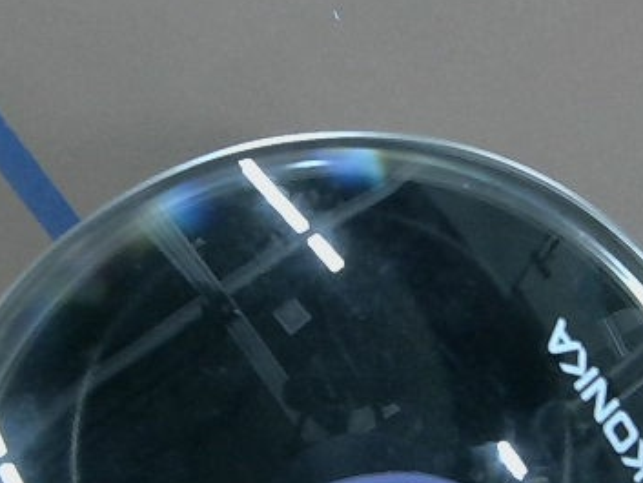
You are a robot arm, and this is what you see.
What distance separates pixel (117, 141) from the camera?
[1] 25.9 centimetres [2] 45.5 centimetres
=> [1]
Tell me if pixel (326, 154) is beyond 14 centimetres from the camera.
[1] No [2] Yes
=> [2]
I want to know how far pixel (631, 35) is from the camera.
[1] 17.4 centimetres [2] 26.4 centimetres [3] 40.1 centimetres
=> [2]
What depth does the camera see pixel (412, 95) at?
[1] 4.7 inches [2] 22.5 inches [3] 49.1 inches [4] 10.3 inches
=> [4]
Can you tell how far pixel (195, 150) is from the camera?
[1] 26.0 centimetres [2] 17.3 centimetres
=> [1]
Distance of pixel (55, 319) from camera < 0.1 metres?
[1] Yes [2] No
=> [2]
